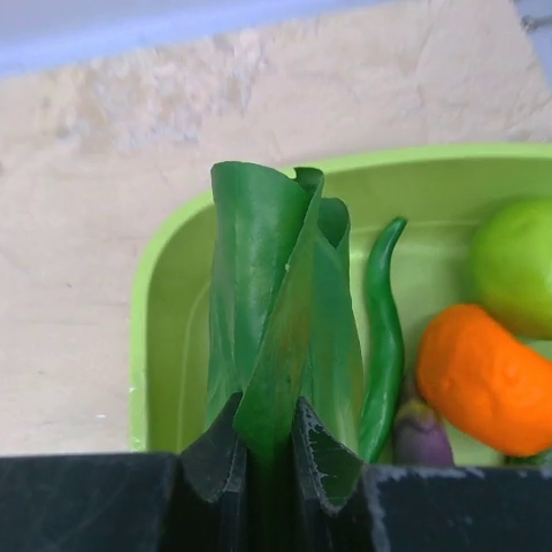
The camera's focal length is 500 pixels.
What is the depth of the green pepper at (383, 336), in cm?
29.2
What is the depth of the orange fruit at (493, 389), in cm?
24.5
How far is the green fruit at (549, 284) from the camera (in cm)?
26.3
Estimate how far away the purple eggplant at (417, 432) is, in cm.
25.0
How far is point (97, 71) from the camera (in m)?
0.36
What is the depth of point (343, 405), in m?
0.16
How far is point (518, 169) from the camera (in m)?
0.26
